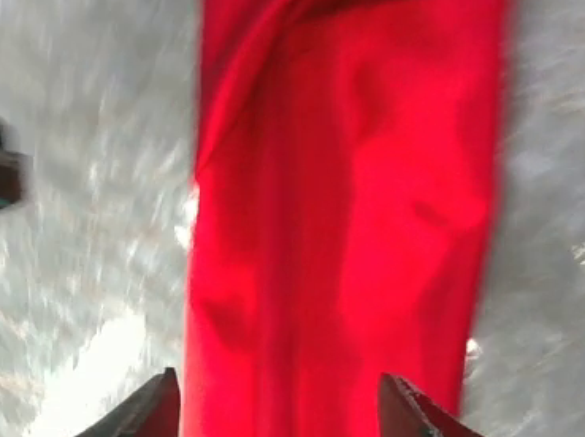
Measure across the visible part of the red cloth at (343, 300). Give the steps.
True size ≈ 8.9 cm
Edge pixels: (187, 293), (471, 307)
Apparent size = √((471 - 187)² + (307 - 293)²) = 284 px
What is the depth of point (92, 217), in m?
0.22
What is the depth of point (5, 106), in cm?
22.0
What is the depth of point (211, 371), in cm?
20.9
